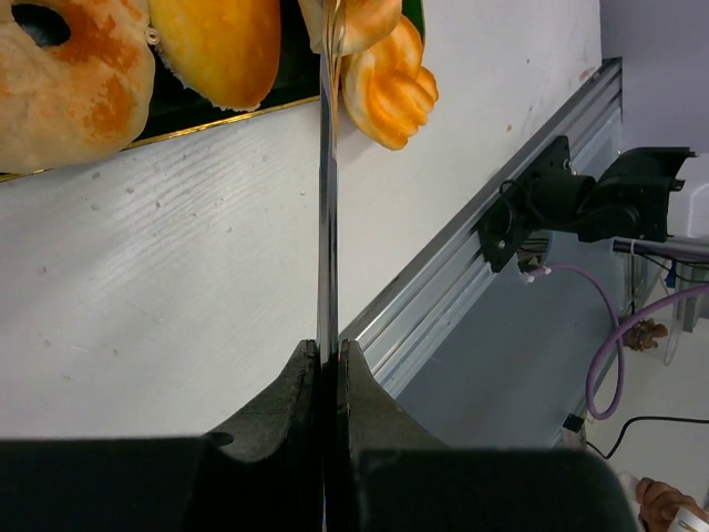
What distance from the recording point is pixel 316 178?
29.9cm

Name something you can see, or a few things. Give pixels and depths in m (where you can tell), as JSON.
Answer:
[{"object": "flat black tray", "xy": [288, 78], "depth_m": 0.261}, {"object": "ring doughnut", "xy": [67, 55]}]

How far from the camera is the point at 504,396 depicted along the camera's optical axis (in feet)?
1.888

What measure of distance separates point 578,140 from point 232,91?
518 mm

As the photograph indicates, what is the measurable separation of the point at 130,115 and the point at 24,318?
110mm

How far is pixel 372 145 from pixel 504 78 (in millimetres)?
198

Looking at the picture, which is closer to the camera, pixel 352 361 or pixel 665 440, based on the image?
pixel 352 361

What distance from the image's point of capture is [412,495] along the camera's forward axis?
1.23 inches

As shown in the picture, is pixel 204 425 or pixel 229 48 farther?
pixel 204 425

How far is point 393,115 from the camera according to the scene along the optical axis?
0.277 metres

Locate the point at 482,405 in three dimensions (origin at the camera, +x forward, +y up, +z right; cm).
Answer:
(53.4, -16.8, 15.0)

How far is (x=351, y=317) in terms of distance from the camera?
35.1 cm

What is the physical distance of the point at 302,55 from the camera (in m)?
0.265

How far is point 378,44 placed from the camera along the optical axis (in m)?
0.254

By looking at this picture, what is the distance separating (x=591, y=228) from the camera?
16.64 inches

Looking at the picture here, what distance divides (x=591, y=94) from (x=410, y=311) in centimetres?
41.8

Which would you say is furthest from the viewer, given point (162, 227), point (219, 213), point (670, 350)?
point (670, 350)

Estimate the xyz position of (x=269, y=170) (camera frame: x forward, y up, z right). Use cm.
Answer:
(27.3, 6.3, -5.8)
